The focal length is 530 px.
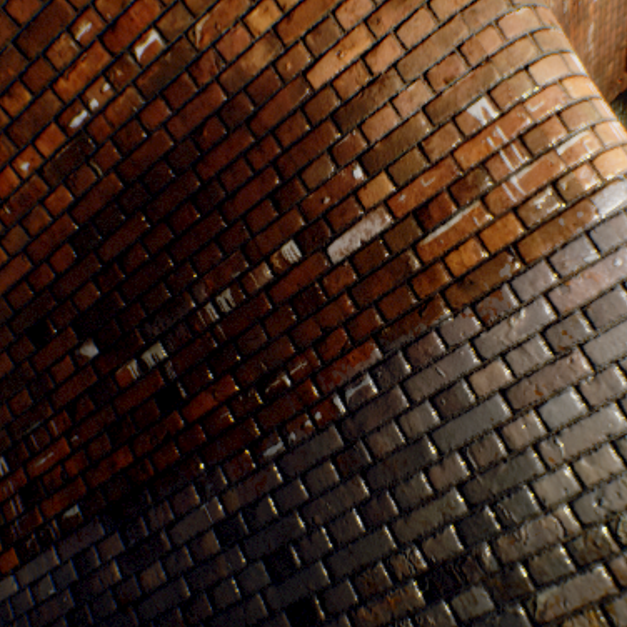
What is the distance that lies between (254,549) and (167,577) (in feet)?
1.35

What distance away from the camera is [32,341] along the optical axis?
2471 millimetres

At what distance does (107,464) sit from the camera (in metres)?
2.30

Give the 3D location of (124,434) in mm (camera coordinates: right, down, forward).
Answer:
(-744, 487, 2268)

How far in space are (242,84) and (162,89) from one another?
1.04 ft

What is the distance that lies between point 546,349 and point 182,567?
5.14ft

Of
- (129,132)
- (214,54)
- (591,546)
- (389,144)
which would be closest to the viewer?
(591,546)

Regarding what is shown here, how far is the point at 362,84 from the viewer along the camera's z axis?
1.84 metres

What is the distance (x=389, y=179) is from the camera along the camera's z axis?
1.81 meters

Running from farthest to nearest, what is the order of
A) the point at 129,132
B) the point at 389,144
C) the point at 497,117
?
the point at 129,132
the point at 389,144
the point at 497,117

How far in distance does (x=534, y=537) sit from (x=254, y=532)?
38.7 inches

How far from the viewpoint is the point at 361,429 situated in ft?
5.92

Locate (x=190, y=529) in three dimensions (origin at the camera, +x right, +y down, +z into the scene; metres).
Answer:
(-0.45, 0.82, 2.09)

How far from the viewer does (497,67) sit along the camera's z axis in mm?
1656

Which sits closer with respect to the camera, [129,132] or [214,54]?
[214,54]

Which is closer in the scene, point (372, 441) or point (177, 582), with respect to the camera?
point (372, 441)

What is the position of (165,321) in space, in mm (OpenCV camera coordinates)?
(-563, 30, 2194)

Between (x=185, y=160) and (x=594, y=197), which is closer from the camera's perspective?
(x=594, y=197)

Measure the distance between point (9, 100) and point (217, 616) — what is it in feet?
6.91

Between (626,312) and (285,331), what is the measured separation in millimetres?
1127

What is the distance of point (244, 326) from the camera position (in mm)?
2042

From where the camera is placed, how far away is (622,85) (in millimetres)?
6307

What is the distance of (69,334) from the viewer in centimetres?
240
